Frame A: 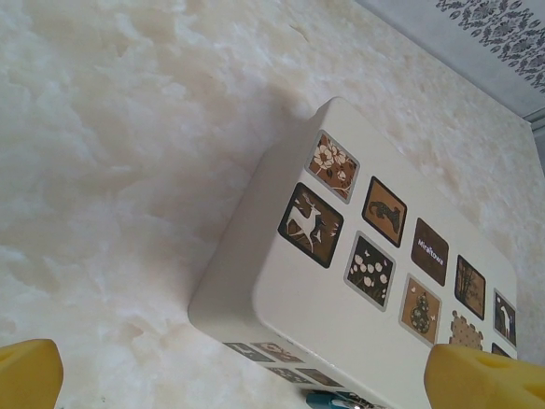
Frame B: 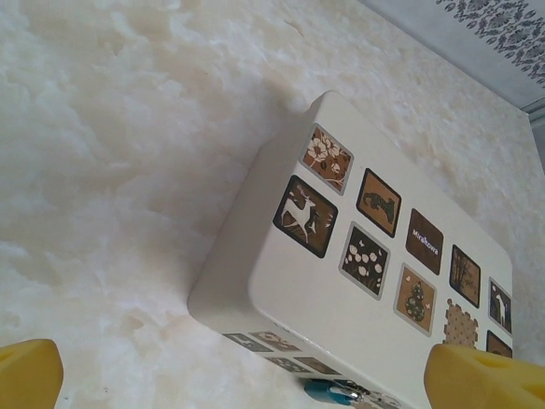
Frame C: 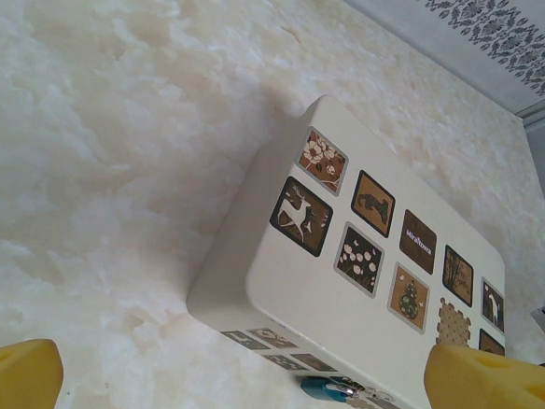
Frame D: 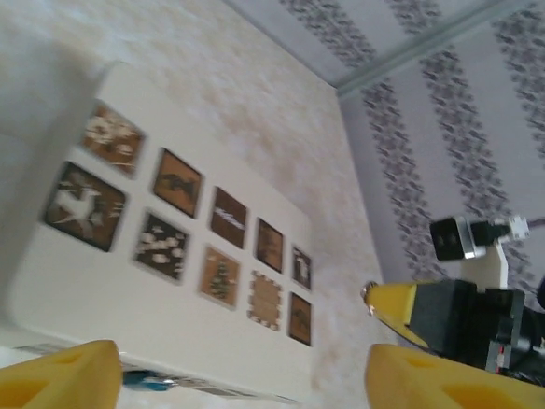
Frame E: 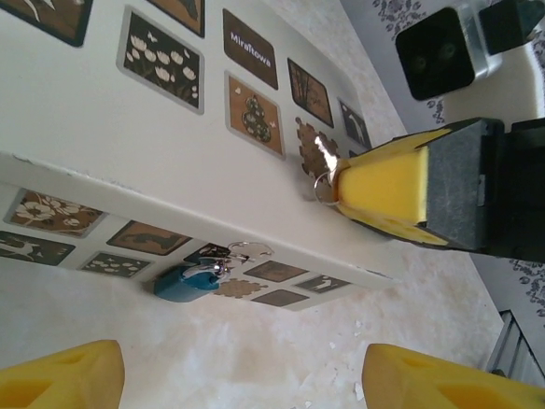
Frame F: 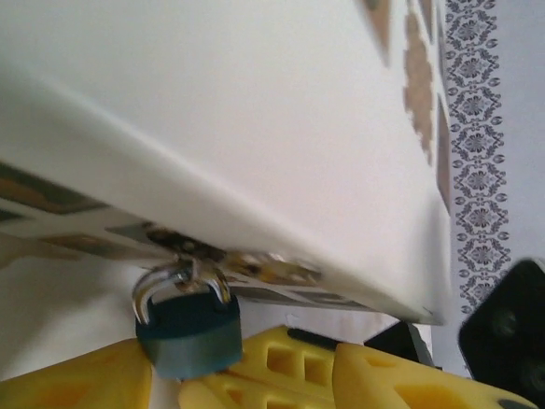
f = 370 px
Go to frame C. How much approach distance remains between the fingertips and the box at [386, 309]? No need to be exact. 12 cm
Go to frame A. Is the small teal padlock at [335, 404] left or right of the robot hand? right
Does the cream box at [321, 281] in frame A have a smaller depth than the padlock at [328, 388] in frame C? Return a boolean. true
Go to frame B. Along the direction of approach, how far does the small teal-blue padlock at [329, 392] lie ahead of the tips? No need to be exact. 11 cm
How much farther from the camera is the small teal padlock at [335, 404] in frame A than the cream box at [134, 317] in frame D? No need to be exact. 5 cm
